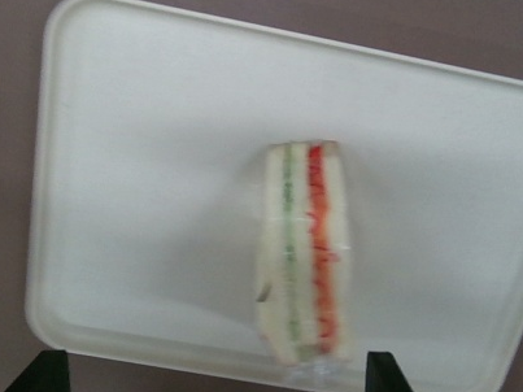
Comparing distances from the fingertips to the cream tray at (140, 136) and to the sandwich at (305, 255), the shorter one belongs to the sandwich.
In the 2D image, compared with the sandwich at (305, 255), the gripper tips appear lower.
